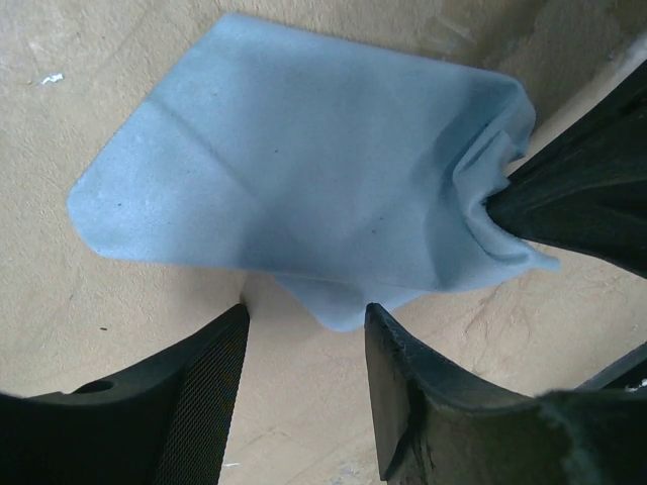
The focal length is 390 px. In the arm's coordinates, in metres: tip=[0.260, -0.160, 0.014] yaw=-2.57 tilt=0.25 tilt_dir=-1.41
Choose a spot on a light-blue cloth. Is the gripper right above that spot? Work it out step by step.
Light-blue cloth: at (329, 164)
Spot straight below the gripper: (306, 304)
Error right in the picture ≈ 0.008 m
Error up in the picture ≈ 0.058 m
Picture right, in the arm's axes = (cos(yaw), sin(yaw)) = (cos(-2.57), sin(-2.57)) = (-0.841, -0.541)
Picture up, in the arm's axes = (-sin(yaw), cos(yaw)) = (0.541, -0.841)
Move = error right × picture right + error up × picture up = 0.008 × (-0.841, -0.541) + 0.058 × (0.541, -0.841) = (0.025, -0.053) m
New position = tip + move = (0.260, -0.160) + (0.025, -0.053) = (0.285, -0.213) m
Length of the move = √(0.025² + (-0.053)²) = 0.059 m
Lined up (within 0.02 m)? 0.059 ≥ 0.02, so no
